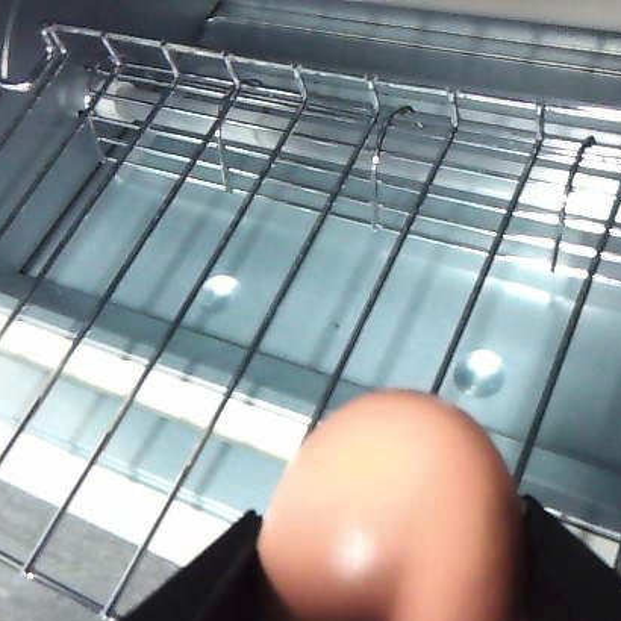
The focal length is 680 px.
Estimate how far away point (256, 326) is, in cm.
24.6
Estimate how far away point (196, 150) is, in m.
0.284
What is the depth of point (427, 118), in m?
0.265
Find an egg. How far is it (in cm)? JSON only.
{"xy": [390, 546], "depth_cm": 9.3}
